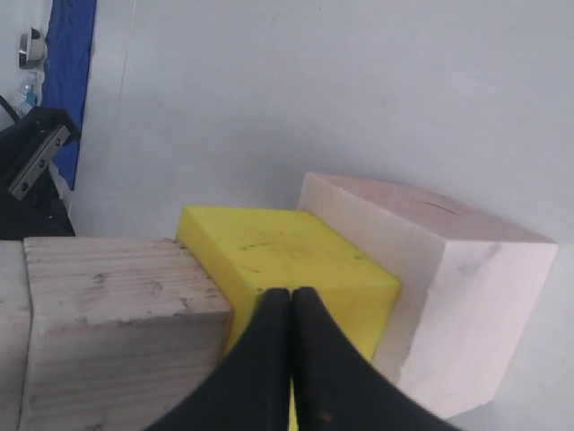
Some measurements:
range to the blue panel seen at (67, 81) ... 1199 mm
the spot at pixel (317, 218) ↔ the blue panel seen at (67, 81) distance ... 1213 mm
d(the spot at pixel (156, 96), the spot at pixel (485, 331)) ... 547 mm
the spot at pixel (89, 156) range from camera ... 930 mm
